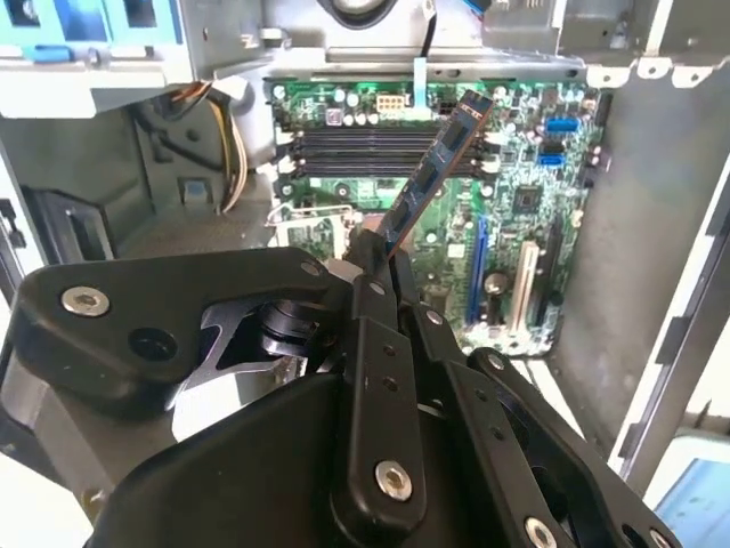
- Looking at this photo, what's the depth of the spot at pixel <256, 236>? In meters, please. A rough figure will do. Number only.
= 0.32
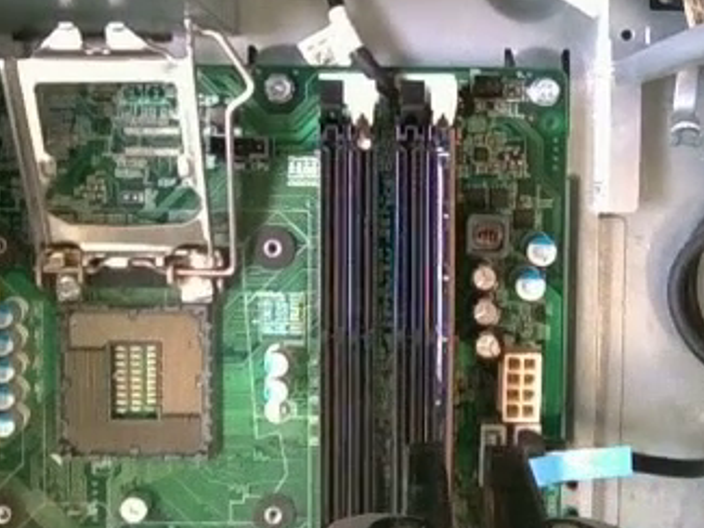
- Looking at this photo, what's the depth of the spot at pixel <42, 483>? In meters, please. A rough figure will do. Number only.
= 0.25
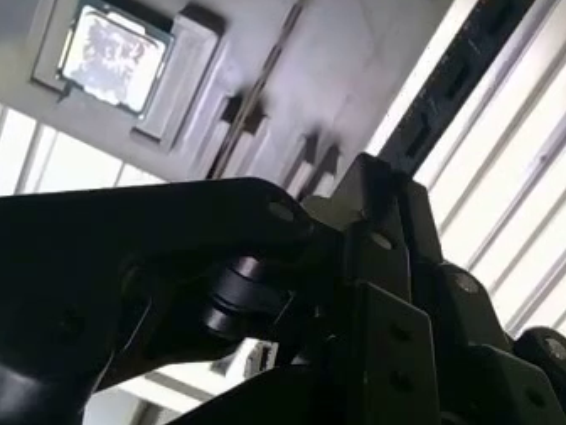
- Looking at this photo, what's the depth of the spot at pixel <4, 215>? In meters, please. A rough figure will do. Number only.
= 0.09
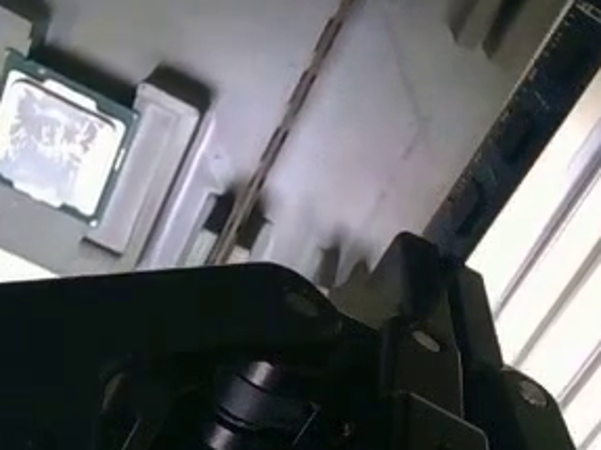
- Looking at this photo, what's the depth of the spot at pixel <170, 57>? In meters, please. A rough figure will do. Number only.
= 0.24
